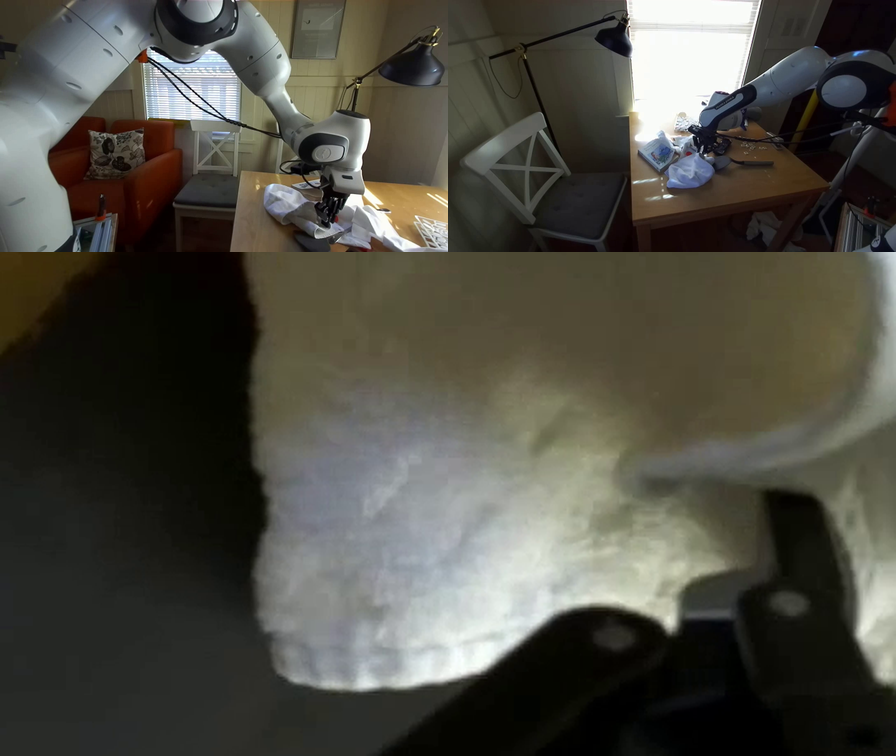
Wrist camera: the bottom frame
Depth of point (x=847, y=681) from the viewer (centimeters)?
About 10.3 cm.

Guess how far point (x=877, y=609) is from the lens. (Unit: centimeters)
I'd say 16.6 cm.

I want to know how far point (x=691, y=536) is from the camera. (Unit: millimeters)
167 mm.

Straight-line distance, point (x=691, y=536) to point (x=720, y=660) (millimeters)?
Just about 45 mm.

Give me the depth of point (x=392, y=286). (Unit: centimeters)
Looks like 16.0 cm.

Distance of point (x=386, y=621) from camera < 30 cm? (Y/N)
Y.

